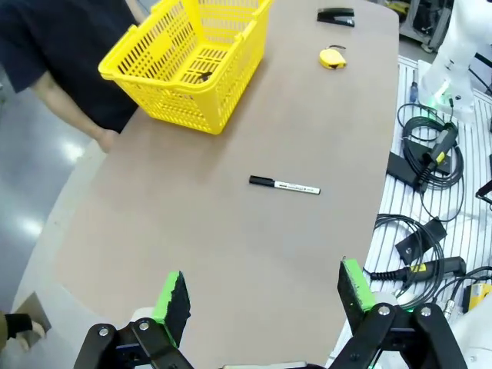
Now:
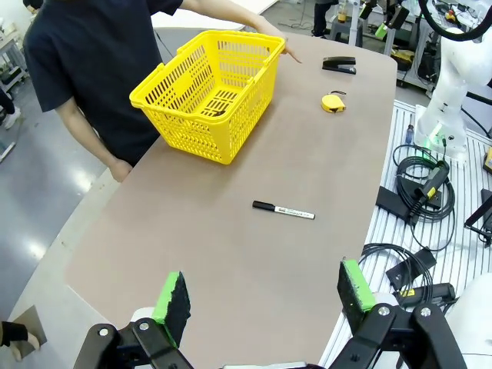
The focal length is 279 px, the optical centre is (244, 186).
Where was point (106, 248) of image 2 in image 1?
[91, 240]
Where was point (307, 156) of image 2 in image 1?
[307, 120]
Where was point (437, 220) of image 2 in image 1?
[446, 187]
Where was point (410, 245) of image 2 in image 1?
[419, 215]
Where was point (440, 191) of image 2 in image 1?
[449, 156]
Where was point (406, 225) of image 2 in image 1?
[414, 193]
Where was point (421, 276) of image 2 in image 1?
[432, 249]
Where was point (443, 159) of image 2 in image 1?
[450, 121]
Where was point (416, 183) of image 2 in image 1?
[423, 146]
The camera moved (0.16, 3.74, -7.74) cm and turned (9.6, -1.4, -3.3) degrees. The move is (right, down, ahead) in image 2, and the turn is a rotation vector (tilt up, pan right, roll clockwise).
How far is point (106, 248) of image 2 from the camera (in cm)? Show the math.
Same point in image 1: (91, 240)
Lens distortion: too large to triangulate
Estimated depth ~ 58.4 cm
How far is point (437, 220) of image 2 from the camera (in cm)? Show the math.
Same point in image 1: (446, 187)
Lens distortion: too large to triangulate
Estimated depth ~ 67.3 cm
